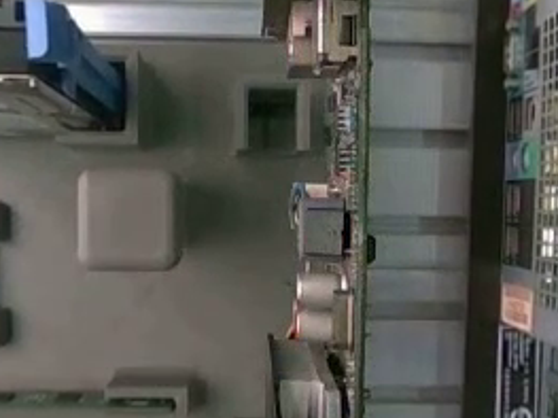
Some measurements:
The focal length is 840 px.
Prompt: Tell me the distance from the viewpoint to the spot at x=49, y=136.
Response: 36.9 cm

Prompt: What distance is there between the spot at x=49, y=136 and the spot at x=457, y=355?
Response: 21.1 cm

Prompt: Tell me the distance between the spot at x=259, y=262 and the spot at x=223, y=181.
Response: 4.0 cm

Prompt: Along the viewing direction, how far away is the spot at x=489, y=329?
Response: 37.1 cm

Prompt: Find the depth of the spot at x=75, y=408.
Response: 35.2 cm

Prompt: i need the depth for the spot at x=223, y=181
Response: 38.0 cm

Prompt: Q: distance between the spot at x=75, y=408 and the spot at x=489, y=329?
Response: 18.4 cm

